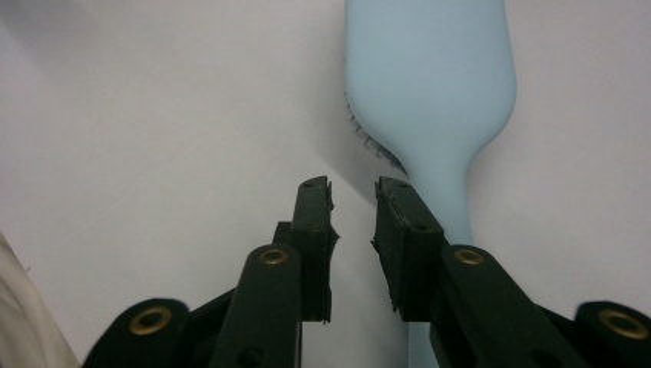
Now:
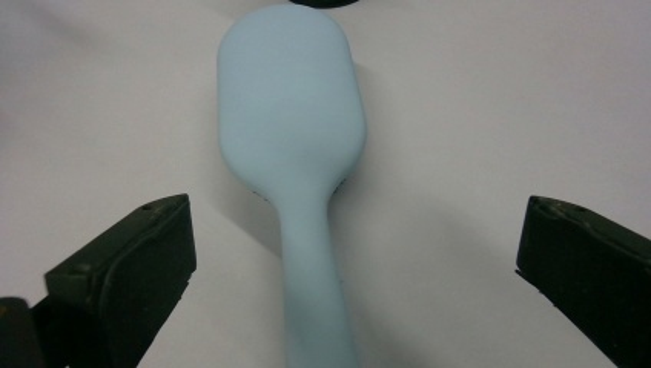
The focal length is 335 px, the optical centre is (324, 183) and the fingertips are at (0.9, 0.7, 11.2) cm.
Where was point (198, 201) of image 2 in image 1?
[295, 135]
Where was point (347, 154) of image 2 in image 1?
[494, 121]
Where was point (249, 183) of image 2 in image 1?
[380, 137]
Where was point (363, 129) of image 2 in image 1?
[512, 95]
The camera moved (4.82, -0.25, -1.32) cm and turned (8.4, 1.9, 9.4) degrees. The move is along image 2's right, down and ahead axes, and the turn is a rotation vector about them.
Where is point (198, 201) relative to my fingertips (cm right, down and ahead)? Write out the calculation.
Match in image 1: (295, 135)
Lens distortion: small
Without the rotation = (295, 135) rotated by (-8.4, -1.9, -9.4) degrees = (281, 190)
Shift in x = 281 - 198 = 83 px
Pixels from centre = 281 - 324 = -43 px
Depth = (focal length * move right - pixels from centre * move ahead) / shift = (335 * 4.82 - (-43) * (-1.32)) / 83 = (1614.7 - 56.76) / 83 = 1557.94 / 83 = 18.8 cm
Right of the camera = (x - centre x) * depth / focal length = (198 - 324) * 18.8 / 335 = -7.1 cm
Down from the camera = (y - centre y) * depth / focal length = (201 - 183) * 18.8 / 335 = 1.0 cm
Offset = (right, down, depth) - fingertips = (-7.1, 1.0, 18.8) - (0.9, 0.7, 11.2) = (-8.0, 0.3, 7.6) cm
Between the fingers? no
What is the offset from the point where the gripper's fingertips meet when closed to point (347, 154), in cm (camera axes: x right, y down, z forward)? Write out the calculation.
Match in image 1: (494, 121)
Lens distortion: small
Without the rotation = (494, 121) rotated by (-8.4, -1.9, -9.4) degrees = (469, 146)
Shift in x = 469 - 347 = 122 px
Pixels from centre = 469 - 324 = 145 px
Depth = (focal length * move right - pixels from centre * move ahead) / shift = (335 * 4.82 - 145 * (-1.32)) / 122 = (1614.7 - (-191.4)) / 122 = 1806.1 / 122 = 14.8 cm
Right of the camera = (x - centre x) * depth / focal length = (347 - 324) * 14.8 / 335 = 1.0 cm
Down from the camera = (y - centre y) * depth / focal length = (154 - 183) * 14.8 / 335 = -1.3 cm
Offset = (right, down, depth) - fingertips = (1.0, -1.3, 14.8) - (0.9, 0.7, 11.2) = (0.1, -2.0, 3.6) cm
Between the fingers? no
